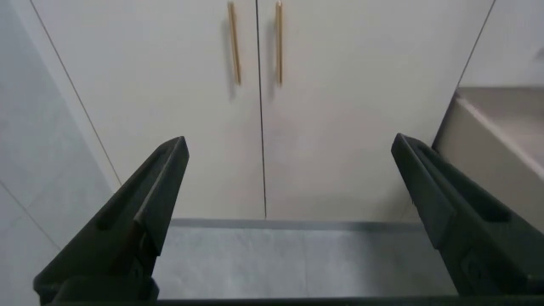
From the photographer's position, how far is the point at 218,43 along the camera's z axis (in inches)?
20.55

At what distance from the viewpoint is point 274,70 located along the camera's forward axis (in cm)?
55.2

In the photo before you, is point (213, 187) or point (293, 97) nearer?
point (293, 97)

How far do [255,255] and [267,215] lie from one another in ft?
0.476

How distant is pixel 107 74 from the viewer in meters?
0.569

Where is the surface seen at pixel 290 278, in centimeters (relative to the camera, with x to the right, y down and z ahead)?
(6.4, 35.0, 81.1)

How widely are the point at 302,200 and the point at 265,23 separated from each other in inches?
18.60

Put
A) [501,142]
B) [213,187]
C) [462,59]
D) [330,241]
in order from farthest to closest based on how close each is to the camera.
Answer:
1. [330,241]
2. [213,187]
3. [462,59]
4. [501,142]

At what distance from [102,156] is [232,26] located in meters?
0.484

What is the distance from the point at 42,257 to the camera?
57.5cm

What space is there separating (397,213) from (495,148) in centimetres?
38.4

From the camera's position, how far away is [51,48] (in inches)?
21.30

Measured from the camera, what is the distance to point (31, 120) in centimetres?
54.0

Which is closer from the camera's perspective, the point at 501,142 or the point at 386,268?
the point at 501,142

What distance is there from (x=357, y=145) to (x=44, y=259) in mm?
733

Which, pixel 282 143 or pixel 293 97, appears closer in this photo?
pixel 293 97

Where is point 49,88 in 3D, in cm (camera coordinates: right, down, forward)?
(-45.9, -14.9, 57.4)

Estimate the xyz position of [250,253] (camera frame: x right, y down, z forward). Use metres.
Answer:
(-0.058, 0.299, 0.876)

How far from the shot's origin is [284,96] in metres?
0.585

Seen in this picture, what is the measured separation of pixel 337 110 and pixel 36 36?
0.618 m

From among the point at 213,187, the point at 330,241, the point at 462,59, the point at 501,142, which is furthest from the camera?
the point at 330,241

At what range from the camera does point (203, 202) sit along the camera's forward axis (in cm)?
80.1

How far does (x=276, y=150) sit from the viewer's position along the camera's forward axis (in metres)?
0.677
